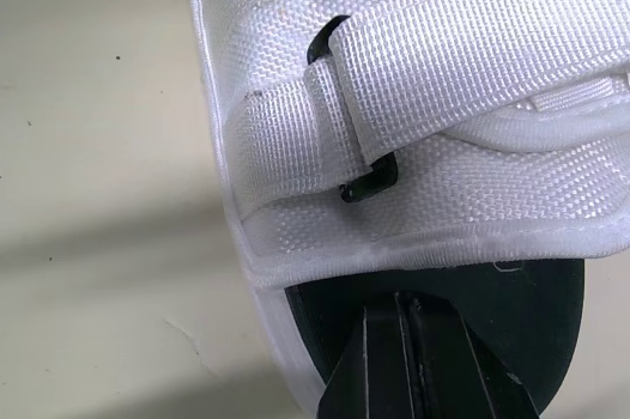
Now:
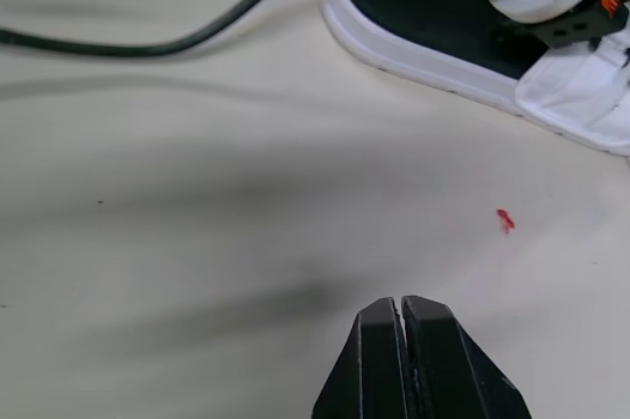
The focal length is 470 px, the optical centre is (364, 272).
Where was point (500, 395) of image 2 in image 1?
on the gripper
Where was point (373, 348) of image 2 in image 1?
on the gripper
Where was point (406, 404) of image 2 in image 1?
on the gripper
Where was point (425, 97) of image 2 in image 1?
out of view
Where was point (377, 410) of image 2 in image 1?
on the gripper
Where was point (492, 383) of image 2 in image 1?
on the gripper
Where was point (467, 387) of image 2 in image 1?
on the gripper
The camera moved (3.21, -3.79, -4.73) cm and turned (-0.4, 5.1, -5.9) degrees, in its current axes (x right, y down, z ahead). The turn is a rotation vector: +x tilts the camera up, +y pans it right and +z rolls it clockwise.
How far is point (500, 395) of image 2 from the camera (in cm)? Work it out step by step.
In image 1: it moves with the camera, so can't triangulate
Depth by eye ≈ 6.8 cm
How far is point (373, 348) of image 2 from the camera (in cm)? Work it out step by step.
In image 1: it moves with the camera, so can't triangulate
Depth by eye ≈ 7.8 cm
